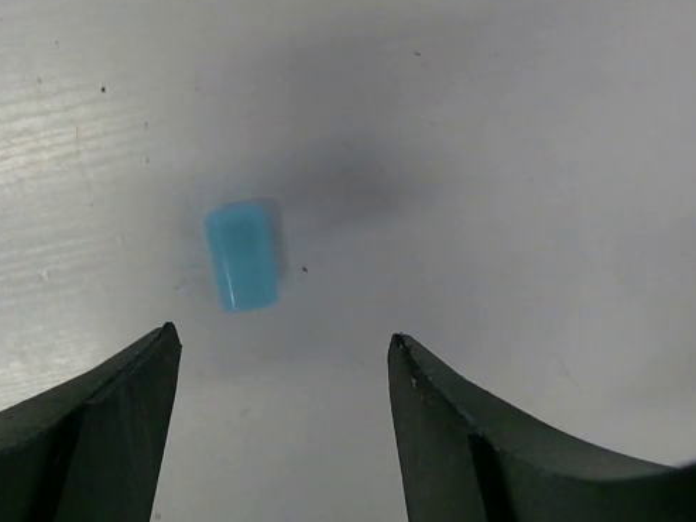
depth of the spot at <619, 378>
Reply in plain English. Relative to the camera, the spot at <619, 378> sits at a depth of 11.8 inches.
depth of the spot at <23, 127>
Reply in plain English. Relative to the camera, the spot at <23, 127> sits at a depth of 7.5 inches.
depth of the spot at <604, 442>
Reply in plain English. Relative to the camera, the spot at <604, 442> sits at a depth of 12.2 inches.
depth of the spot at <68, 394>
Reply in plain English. Relative to the camera, the spot at <68, 394> sits at a depth of 3.7 inches.
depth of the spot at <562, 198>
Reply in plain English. Relative to the camera, the spot at <562, 198> sits at a depth of 10.4 inches.
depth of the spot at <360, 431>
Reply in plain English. Relative to the camera, the spot at <360, 431> sits at a depth of 10.3 inches.
